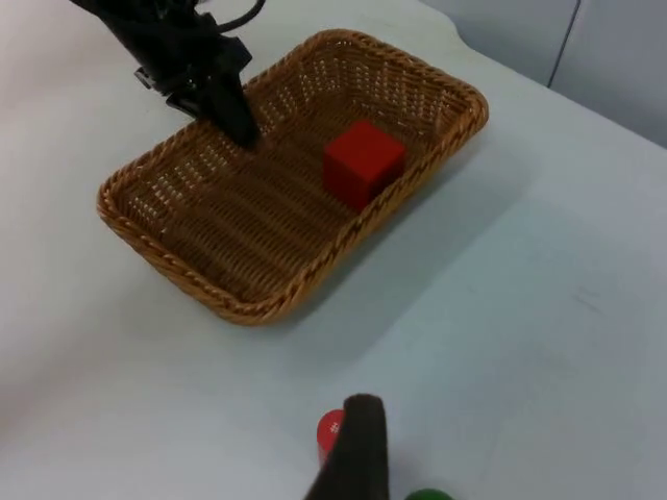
Depth estimate for the spot at (150,225), please. In metres, please. Answer: 0.527 metres
In three-dimensional space, how far apart are the spot at (145,242) and the spot at (655,118)? In metres, please. Answer: 0.503 metres
Estimate how far from the lens the spot at (655,118) is. In metres, please. Answer: 0.634 metres
Which has more distance from the camera: the spot at (413,293) or the spot at (88,146)? Answer: The spot at (88,146)
How far is the spot at (145,242) from where the picture was taken? In metres, please. Answer: 0.470 metres
